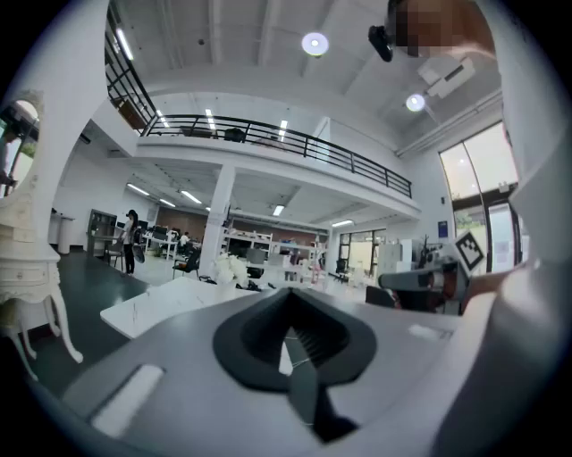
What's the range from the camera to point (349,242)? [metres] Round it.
~6.84 m
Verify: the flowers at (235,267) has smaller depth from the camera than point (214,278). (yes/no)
Yes
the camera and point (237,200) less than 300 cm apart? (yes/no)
No
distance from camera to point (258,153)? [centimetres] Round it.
~225 cm
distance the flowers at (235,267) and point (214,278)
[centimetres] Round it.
~196 cm
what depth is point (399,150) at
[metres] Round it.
~3.78 m
